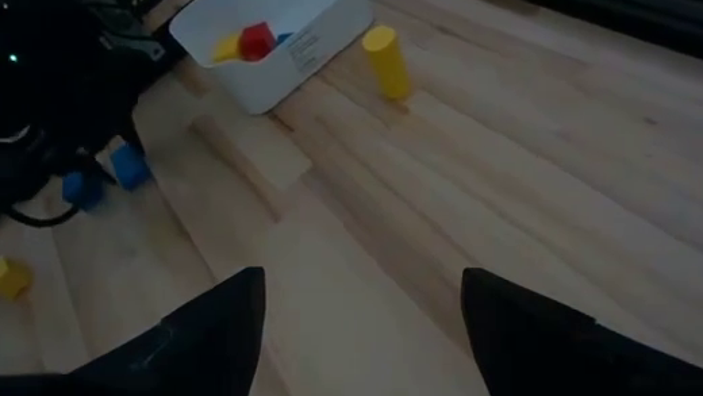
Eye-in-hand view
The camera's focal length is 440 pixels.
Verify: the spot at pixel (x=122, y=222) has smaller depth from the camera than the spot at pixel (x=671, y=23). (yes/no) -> No
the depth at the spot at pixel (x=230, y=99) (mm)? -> The camera is separated from the spot at pixel (x=230, y=99) by 504 mm.
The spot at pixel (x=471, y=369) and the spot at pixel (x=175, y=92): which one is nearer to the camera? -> Of the spot at pixel (x=471, y=369) and the spot at pixel (x=175, y=92), the camera is closer to the spot at pixel (x=471, y=369).
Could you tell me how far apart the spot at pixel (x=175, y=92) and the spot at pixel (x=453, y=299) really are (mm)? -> The Euclidean distance from the spot at pixel (x=175, y=92) to the spot at pixel (x=453, y=299) measures 437 mm.
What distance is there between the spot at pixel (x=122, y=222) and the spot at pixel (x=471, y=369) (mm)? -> distance from the spot at pixel (x=122, y=222) to the spot at pixel (x=471, y=369) is roughly 380 mm
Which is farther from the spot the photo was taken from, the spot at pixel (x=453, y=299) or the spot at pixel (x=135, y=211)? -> Between the spot at pixel (x=453, y=299) and the spot at pixel (x=135, y=211), the one lying at greater depth is the spot at pixel (x=135, y=211).
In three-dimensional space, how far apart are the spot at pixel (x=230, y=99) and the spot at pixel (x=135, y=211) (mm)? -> The segment joining the spot at pixel (x=230, y=99) and the spot at pixel (x=135, y=211) has a length of 164 mm.
